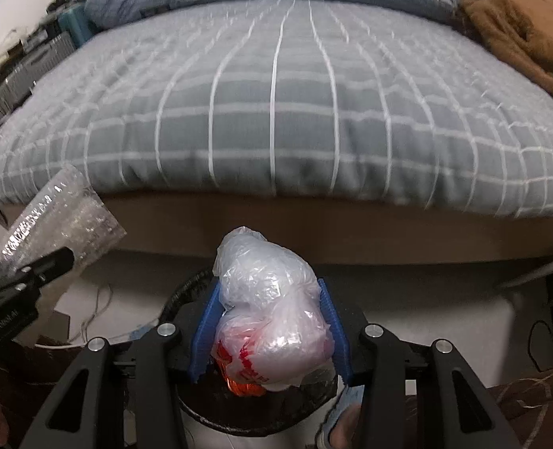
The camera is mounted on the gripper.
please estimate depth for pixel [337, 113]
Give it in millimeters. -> 172 millimeters.
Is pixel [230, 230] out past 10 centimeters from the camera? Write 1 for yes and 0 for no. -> 1
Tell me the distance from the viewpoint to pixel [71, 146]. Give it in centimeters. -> That's 18.9 centimeters.
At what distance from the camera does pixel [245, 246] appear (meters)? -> Maybe 0.118 meters.
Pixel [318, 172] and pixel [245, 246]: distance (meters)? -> Roughly 0.095 meters in a straight line.
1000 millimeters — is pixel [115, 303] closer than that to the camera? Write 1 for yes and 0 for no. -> 1
